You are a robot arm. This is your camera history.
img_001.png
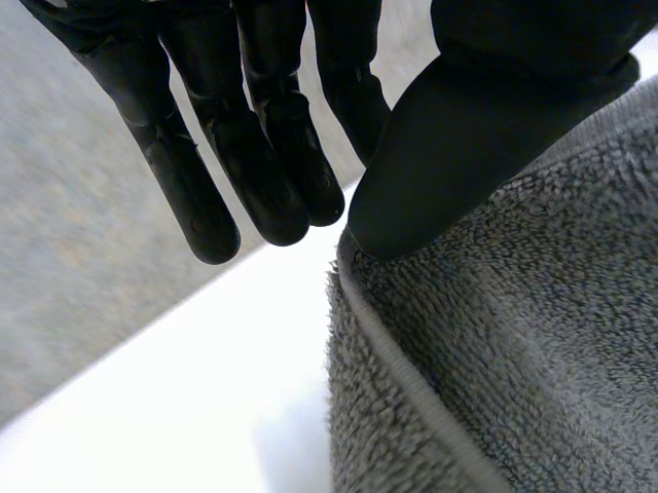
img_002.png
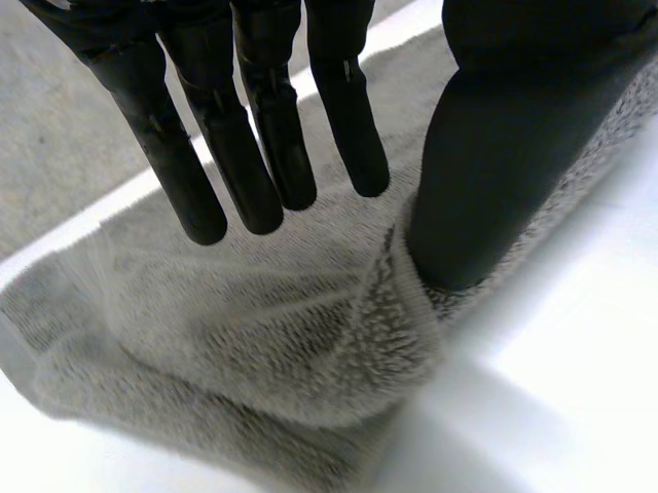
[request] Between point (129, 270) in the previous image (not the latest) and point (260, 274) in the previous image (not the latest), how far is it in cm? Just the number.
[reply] 19.4
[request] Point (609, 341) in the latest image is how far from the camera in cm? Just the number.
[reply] 16.1
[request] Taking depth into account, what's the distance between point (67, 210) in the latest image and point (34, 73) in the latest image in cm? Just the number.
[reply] 17.5
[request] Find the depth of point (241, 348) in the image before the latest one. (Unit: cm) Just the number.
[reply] 43.9
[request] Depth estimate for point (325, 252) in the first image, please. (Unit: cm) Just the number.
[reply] 53.7
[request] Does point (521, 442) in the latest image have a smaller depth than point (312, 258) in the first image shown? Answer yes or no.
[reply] yes
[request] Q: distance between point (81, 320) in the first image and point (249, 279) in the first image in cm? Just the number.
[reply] 24.6
